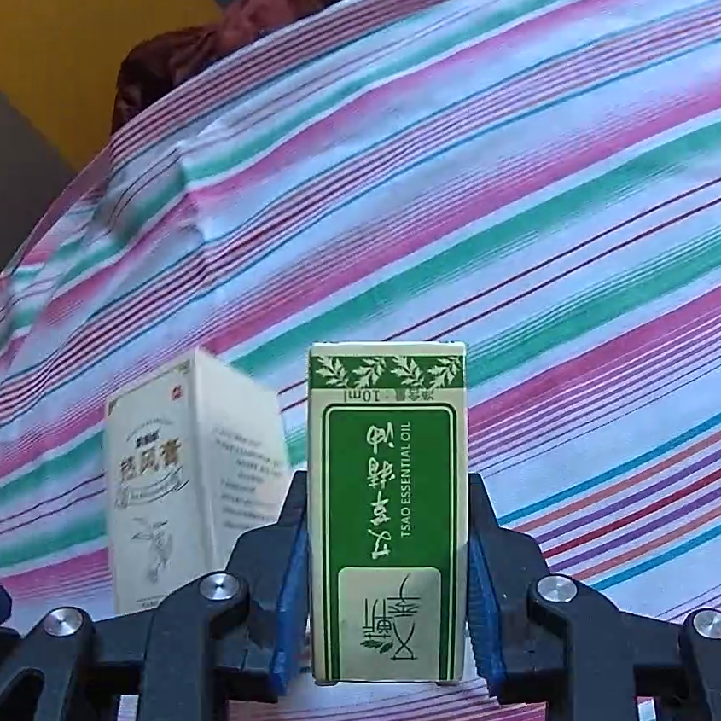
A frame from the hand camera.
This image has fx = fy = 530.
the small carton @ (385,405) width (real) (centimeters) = 3
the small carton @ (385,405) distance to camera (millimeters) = 101
